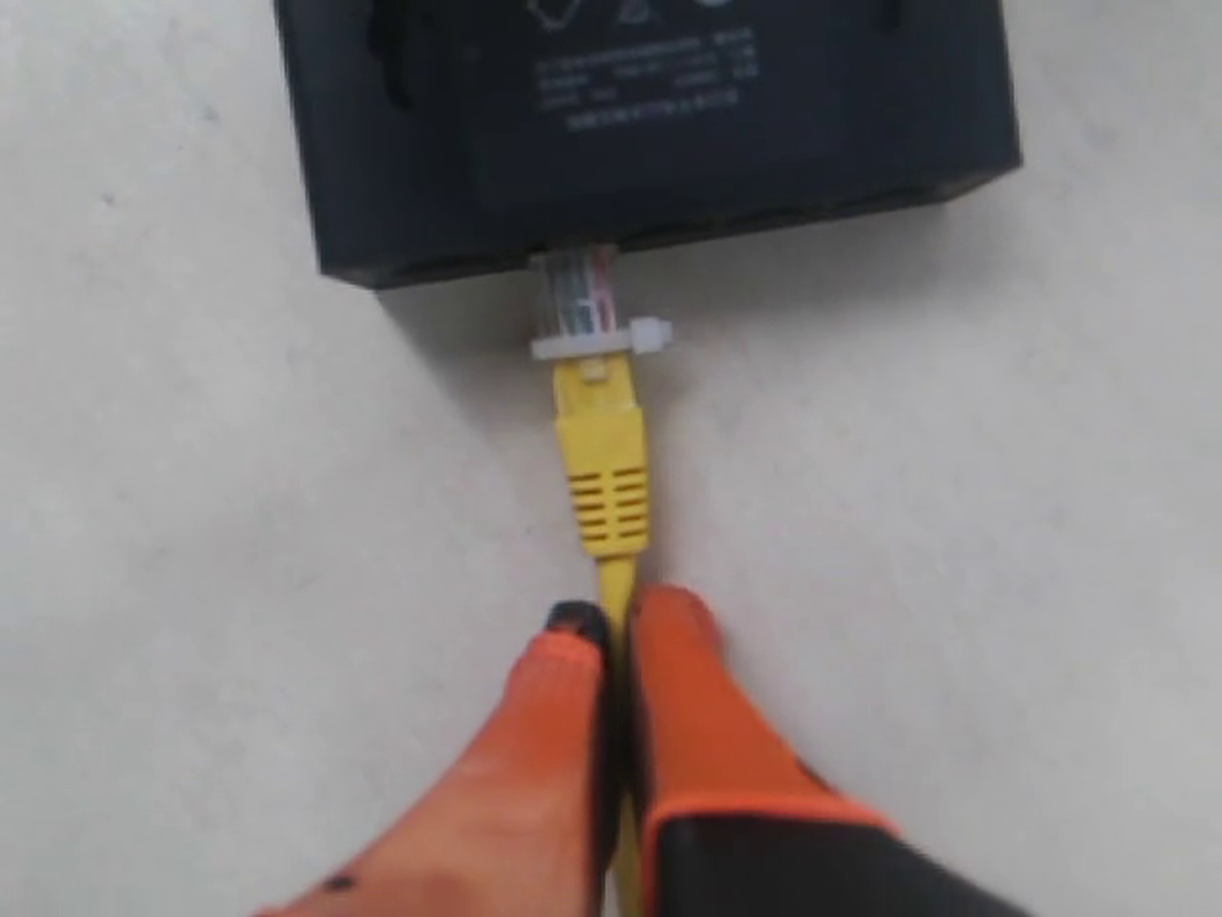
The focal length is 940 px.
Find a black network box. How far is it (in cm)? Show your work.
Location: (478, 134)
Endpoints: (300, 144), (1018, 144)
Apparent size = 1018 - 300 = 718 px
True size ≈ 8.2 cm
Distance = focal length × true size / apparent size = 940 × 8.2 / 718 = 10.7 cm
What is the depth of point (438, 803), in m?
0.074
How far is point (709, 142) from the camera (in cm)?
10.8
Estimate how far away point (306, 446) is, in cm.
13.8
